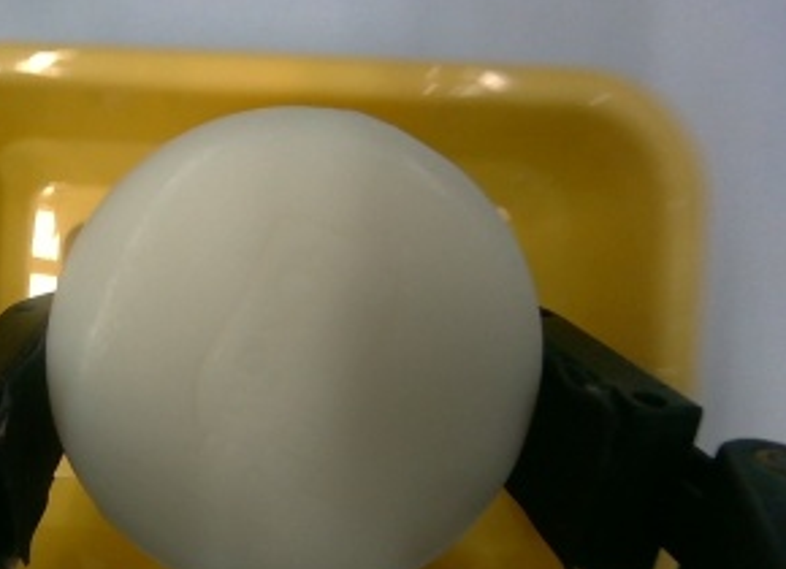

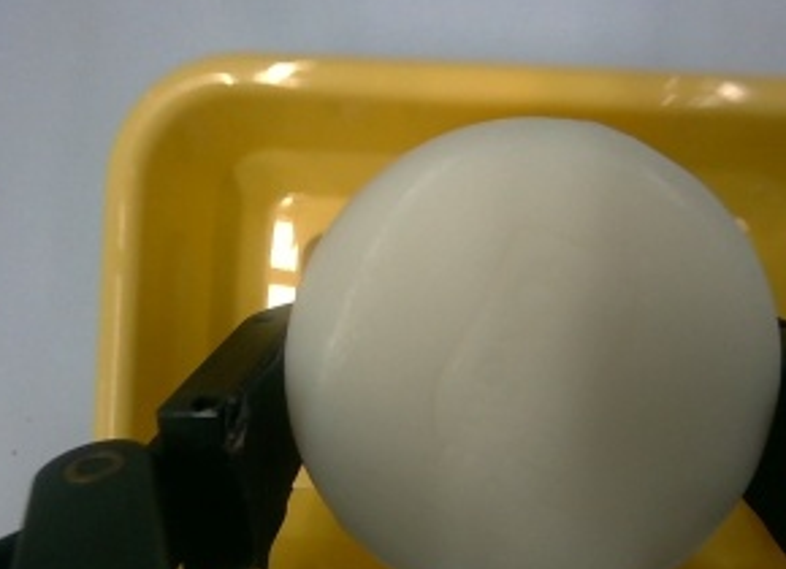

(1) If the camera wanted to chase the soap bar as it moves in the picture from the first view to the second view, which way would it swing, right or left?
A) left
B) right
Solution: B
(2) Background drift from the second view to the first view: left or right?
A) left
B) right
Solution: A
